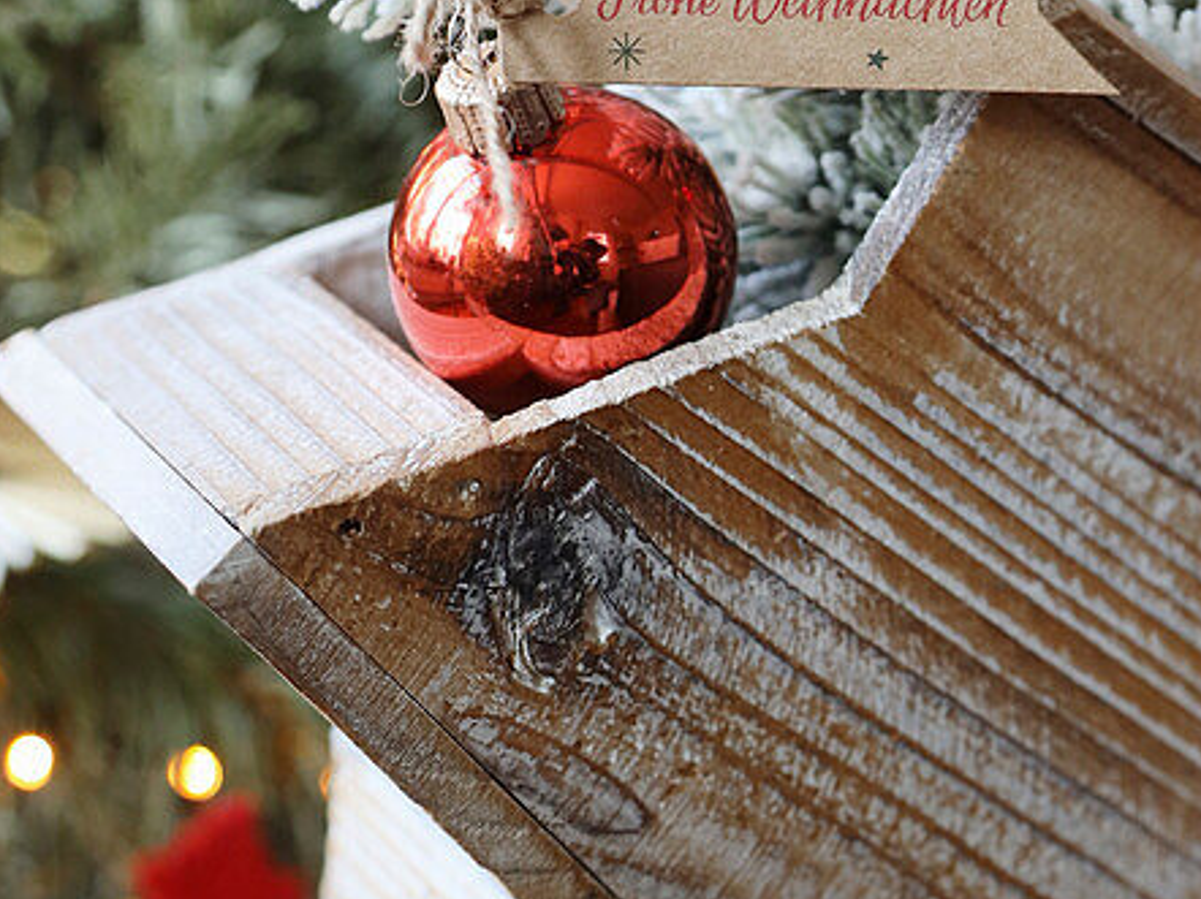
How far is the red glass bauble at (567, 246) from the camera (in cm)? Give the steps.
Opposite edges: (394, 307), (718, 181)
Real size ≈ 6.0 cm
Apparent size = √((718 - 394)² + (307 - 181)²) = 348 px
Focal length ≈ 2750 px
Depth = focal length × real size / apparent size = 2750 × 6.0 / 348 = 47.4 cm
